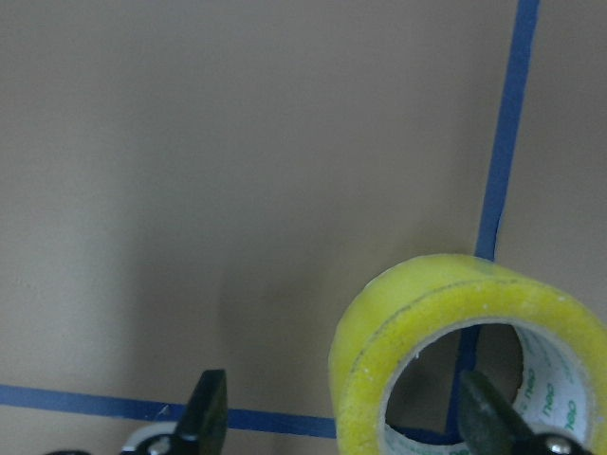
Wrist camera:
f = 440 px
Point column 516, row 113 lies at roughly 18.5 cm from the camera.
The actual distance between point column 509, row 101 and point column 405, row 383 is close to 13.0 cm.
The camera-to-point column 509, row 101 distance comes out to 18.4 cm.
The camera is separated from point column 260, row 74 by 17.7 cm.
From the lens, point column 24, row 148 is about 17.6 cm away.
